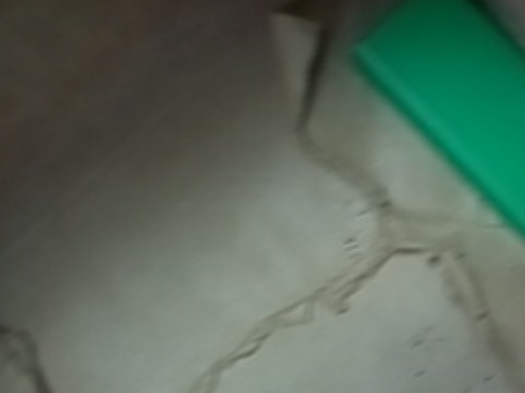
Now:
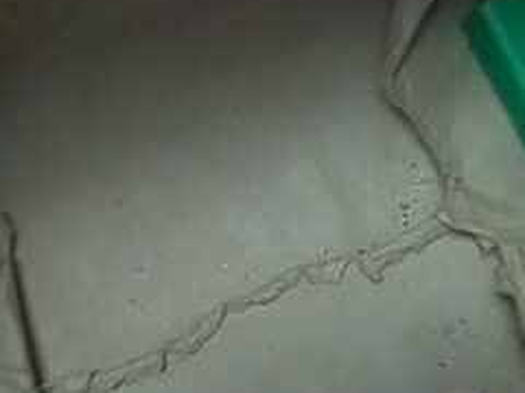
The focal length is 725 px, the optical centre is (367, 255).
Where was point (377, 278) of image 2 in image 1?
[341, 309]
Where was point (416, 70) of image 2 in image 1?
[322, 119]
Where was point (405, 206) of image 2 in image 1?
[351, 239]
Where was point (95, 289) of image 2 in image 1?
[105, 377]
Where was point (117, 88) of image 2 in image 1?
[83, 204]
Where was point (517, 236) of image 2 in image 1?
[455, 241]
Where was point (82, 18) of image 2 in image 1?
[38, 155]
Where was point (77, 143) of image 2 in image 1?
[63, 258]
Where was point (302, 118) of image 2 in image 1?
[242, 187]
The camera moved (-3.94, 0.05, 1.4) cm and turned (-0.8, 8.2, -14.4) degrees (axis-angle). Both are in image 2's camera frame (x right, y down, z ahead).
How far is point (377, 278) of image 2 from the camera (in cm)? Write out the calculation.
Match in image 1: (341, 309)
Lens distortion: small
Corrected for the turn = (341, 309) rotated by (0.8, -8.2, 14.4) degrees = (225, 278)
Shift in x = 225 - 377 = -152 px
Pixels from centre = 225 - 367 = -142 px
Depth = (focal length * move right - pixels from centre * move ahead) / shift = (725 * (-3.94) - (-142) * 1.4) / (-152) = (-2856.5 - (-198.8)) / (-152) = -2657.7 / (-152) = 17.5 cm
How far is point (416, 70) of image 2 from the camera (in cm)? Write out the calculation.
Match in image 1: (322, 119)
Lens distortion: small
Corrected for the turn = (322, 119) rotated by (0.8, -8.2, 14.4) degrees = (255, 86)
Shift in x = 255 - 416 = -161 px
Pixels from centre = 255 - 367 = -112 px
Depth = (focal length * move right - pixels from centre * move ahead) / shift = (725 * (-3.94) - (-112) * 1.4) / (-161) = (-2856.5 - (-156.8)) / (-161) = -2699.7 / (-161) = 16.8 cm
